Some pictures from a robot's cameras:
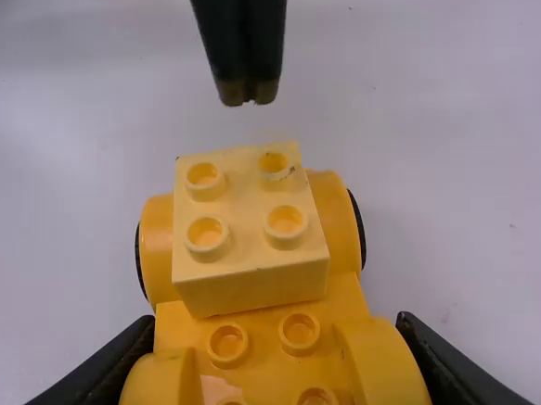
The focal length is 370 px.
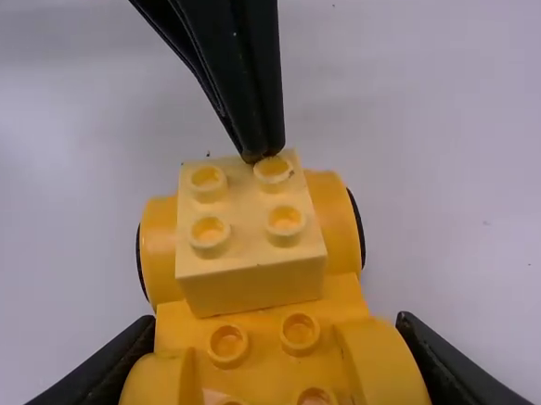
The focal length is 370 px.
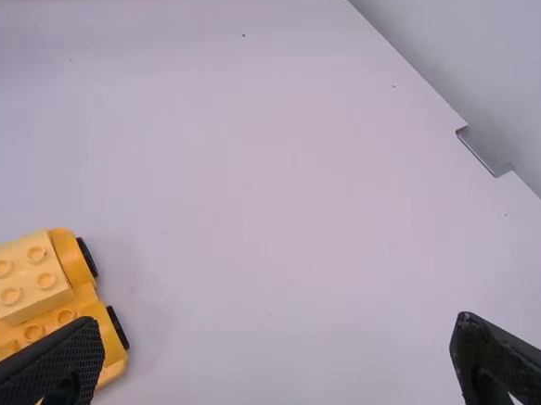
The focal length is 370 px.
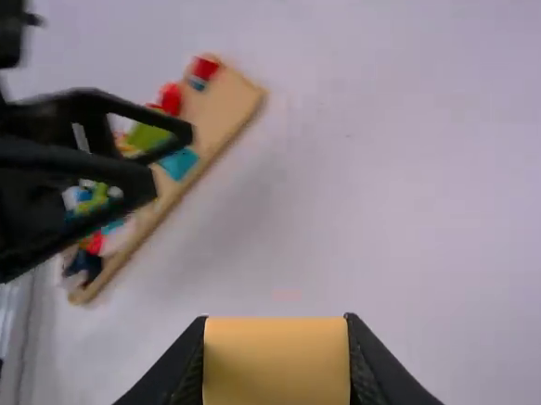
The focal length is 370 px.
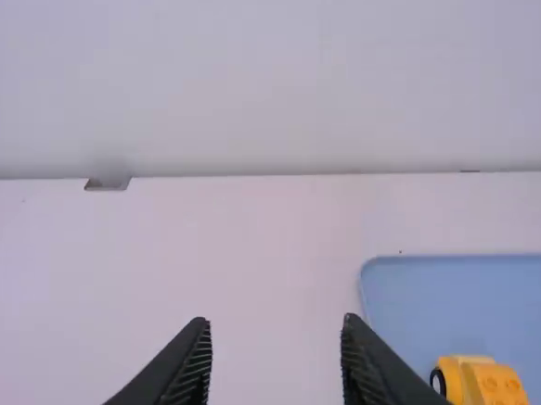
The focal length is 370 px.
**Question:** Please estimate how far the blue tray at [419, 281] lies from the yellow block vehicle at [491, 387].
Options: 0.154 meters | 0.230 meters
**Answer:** 0.154 meters

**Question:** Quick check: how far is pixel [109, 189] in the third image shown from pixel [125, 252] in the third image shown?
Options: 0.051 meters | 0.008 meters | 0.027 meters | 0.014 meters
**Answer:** 0.051 meters

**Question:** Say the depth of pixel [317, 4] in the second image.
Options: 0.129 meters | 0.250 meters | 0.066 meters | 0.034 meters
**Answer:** 0.250 meters

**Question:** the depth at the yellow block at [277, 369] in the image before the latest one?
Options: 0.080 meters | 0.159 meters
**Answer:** 0.080 meters

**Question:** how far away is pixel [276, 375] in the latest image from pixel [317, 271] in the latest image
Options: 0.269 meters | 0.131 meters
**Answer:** 0.131 meters

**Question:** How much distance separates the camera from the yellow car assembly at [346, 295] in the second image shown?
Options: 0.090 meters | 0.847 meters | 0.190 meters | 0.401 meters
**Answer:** 0.090 meters

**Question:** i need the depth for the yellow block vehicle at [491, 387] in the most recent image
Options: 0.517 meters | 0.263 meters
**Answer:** 0.263 meters

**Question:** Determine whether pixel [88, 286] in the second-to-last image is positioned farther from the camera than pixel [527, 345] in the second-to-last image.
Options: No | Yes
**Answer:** Yes

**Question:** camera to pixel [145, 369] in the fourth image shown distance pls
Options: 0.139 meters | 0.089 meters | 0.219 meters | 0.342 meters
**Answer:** 0.342 meters

